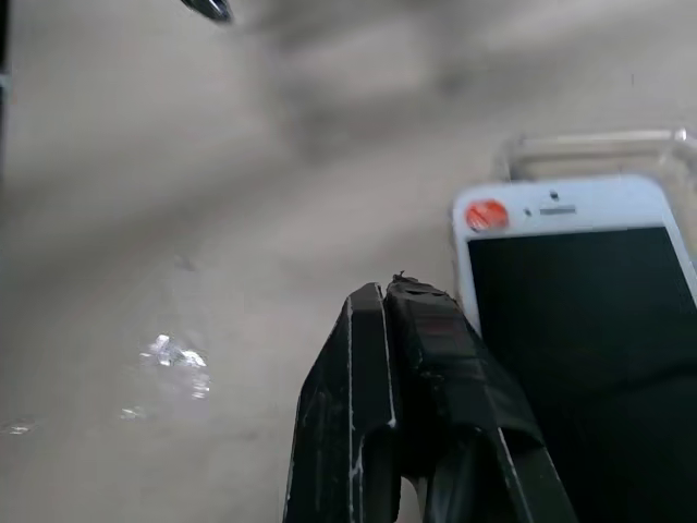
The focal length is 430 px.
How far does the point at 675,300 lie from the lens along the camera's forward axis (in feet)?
0.351

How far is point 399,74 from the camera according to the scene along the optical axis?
0.159 metres

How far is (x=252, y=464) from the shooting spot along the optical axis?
0.113 m

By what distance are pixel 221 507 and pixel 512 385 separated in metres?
0.086

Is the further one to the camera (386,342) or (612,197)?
(612,197)

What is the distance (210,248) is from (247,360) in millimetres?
39

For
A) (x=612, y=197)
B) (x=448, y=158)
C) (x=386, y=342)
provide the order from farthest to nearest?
(x=448, y=158) > (x=612, y=197) > (x=386, y=342)

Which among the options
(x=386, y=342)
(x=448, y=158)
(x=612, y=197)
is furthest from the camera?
(x=448, y=158)

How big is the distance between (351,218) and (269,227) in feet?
0.088

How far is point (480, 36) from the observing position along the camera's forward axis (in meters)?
0.162

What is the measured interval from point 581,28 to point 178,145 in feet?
0.509

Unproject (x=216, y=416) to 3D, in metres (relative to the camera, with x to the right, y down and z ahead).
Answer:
(-0.035, 0.043, 0.120)

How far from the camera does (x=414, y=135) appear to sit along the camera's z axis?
14.8cm

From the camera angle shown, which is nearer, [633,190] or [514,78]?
[633,190]

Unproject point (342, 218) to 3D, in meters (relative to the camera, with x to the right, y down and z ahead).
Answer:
(0.000, -0.014, 0.139)

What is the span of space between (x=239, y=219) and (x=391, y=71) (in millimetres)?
79

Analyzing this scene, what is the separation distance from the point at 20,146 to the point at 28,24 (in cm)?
7.2

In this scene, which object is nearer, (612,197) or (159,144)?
(612,197)

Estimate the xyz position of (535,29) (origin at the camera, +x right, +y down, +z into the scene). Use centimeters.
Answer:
(7.3, -8.7, 16.0)

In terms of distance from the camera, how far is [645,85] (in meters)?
0.144

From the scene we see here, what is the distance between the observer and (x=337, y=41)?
0.169m

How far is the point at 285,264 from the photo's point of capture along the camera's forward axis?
5.35 inches

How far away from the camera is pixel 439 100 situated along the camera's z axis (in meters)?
0.152
